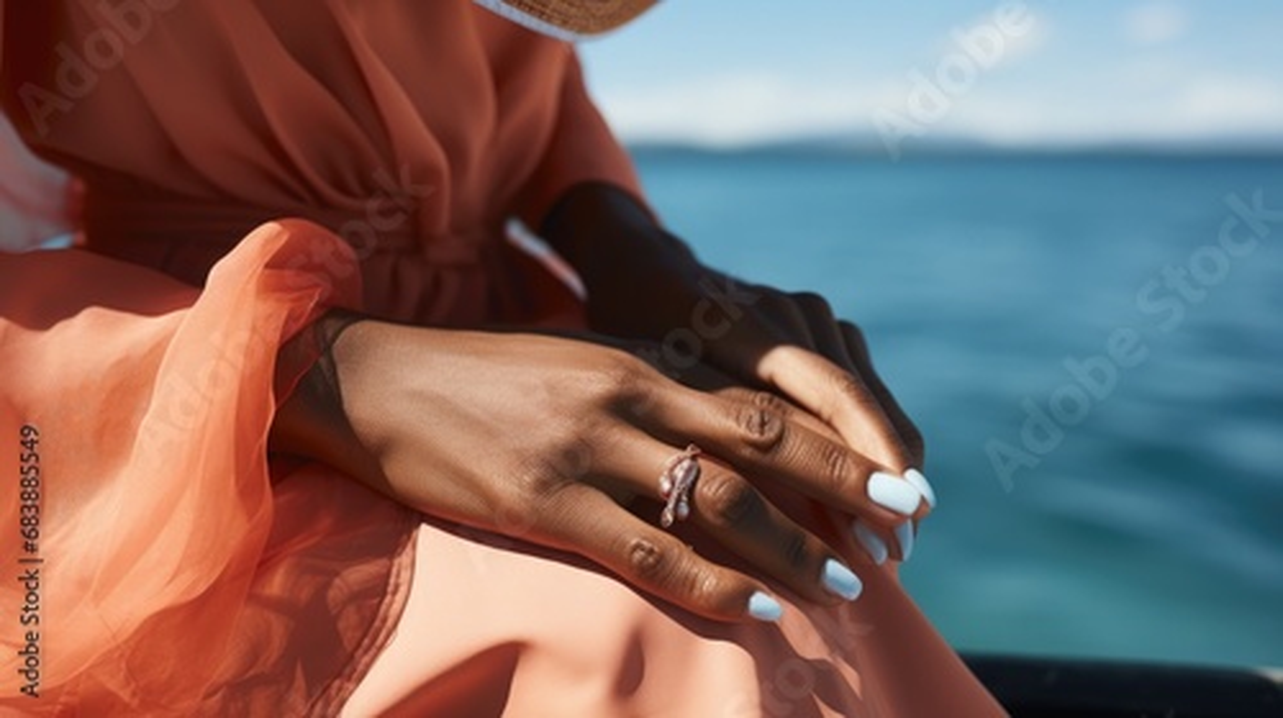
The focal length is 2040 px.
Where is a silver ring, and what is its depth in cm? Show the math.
Position in the image: (678, 485)
Opposite edges: (665, 526), (691, 444)
Apparent size = √((691 - 665)² + (526 - 444)²) = 86 px
Physical size ≈ 2.3 cm
Distance from the camera = focal length × physical size / apparent size = 2040 × 2.3 / 86 = 54.6 cm
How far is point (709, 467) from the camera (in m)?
0.55
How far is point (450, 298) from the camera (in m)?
0.69
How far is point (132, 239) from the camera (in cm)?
63.4
